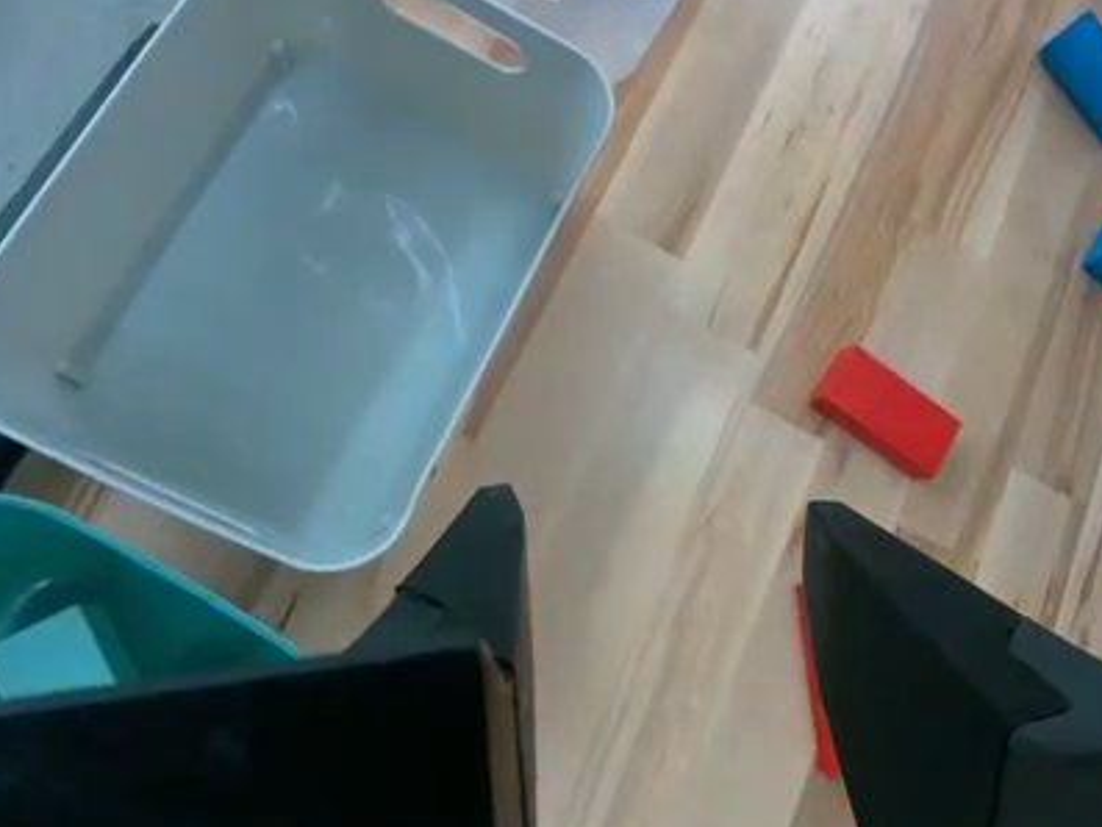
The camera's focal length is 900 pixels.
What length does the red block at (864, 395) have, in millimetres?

approx. 64 millimetres

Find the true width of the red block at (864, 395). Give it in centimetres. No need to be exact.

approx. 3 centimetres

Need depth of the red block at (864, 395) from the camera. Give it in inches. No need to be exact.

approx. 15 inches

